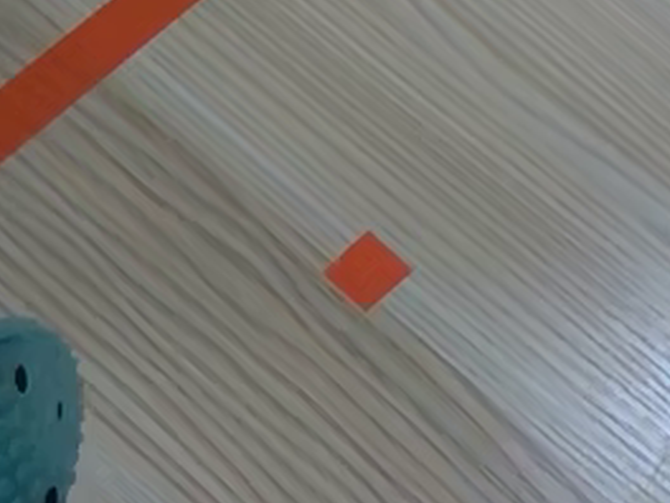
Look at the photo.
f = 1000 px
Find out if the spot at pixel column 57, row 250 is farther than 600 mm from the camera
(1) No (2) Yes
(1) No
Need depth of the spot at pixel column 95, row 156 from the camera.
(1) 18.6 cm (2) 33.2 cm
(2) 33.2 cm
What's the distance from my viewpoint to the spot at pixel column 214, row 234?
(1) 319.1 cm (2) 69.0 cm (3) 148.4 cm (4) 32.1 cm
(4) 32.1 cm
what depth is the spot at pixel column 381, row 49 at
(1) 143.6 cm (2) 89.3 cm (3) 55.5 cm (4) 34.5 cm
(4) 34.5 cm
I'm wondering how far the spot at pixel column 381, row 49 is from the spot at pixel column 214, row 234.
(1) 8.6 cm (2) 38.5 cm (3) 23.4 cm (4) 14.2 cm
(1) 8.6 cm
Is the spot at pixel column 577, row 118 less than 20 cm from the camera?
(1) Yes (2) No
(2) No
